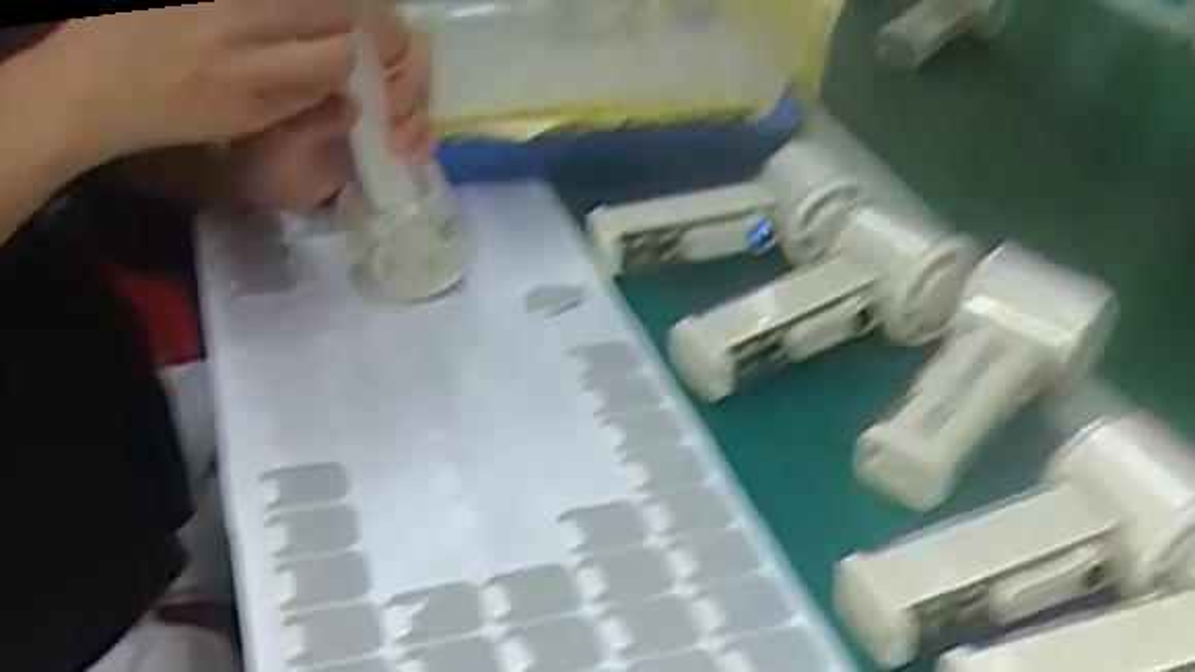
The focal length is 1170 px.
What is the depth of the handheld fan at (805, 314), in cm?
56.1
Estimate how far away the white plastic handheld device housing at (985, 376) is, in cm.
52.9
